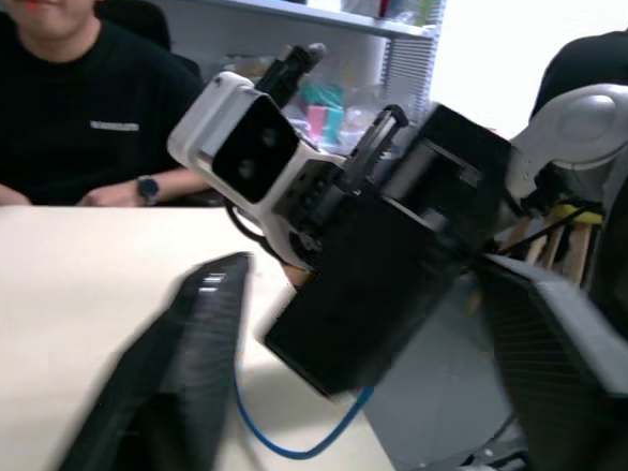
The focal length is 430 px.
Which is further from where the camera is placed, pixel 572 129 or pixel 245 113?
pixel 572 129

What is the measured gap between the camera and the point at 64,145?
88.1 cm

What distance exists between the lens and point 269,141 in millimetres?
189

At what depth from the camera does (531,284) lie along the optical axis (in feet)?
0.26

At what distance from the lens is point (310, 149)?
20.0cm

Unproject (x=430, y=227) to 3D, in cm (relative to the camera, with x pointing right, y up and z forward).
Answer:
(3.3, 0.2, 11.9)

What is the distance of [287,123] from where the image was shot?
0.19 meters

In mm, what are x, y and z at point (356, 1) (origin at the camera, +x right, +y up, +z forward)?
(134, 741, 1324)

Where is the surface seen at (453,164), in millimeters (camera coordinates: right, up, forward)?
(42, 21, 127)

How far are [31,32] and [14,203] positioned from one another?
0.33 meters

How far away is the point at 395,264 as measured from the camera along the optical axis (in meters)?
0.12

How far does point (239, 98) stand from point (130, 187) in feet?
2.58

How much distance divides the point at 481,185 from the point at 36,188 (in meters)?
1.00

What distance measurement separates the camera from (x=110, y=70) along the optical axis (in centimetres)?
87.8

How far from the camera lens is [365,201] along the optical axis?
0.12 m

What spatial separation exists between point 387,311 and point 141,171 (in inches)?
35.80

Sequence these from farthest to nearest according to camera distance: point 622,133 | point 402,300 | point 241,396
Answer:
point 241,396, point 622,133, point 402,300

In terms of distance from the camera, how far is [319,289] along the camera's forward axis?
0.402 ft

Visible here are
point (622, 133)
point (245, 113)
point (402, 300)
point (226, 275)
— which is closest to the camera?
point (226, 275)

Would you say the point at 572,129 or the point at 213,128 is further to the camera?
the point at 572,129

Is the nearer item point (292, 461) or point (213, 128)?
point (213, 128)

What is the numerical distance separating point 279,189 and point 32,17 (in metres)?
0.88

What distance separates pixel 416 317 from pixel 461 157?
1.96 inches
